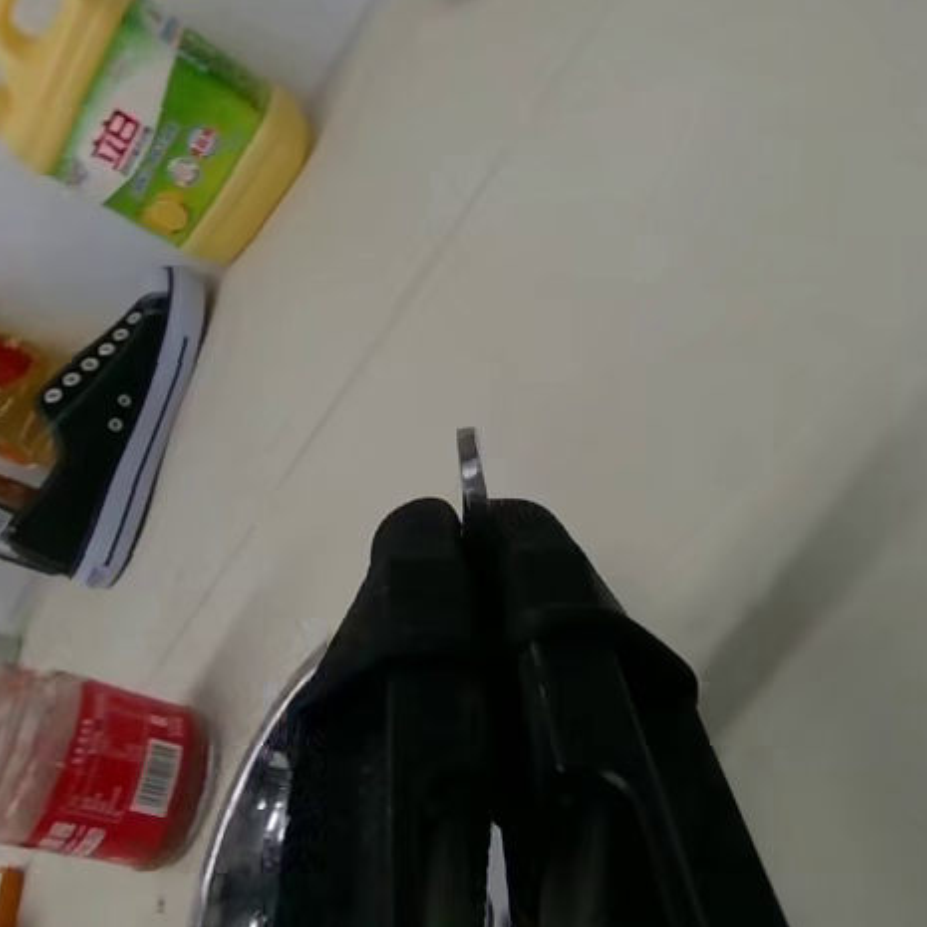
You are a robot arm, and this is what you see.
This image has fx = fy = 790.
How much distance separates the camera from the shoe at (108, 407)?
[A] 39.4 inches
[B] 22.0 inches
[B]
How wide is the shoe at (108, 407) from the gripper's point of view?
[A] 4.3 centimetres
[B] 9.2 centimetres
[B]
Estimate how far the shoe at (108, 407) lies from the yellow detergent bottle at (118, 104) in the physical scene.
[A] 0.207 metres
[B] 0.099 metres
[A]
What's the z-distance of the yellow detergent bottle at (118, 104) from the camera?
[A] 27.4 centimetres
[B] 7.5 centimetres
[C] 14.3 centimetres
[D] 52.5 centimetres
[D]
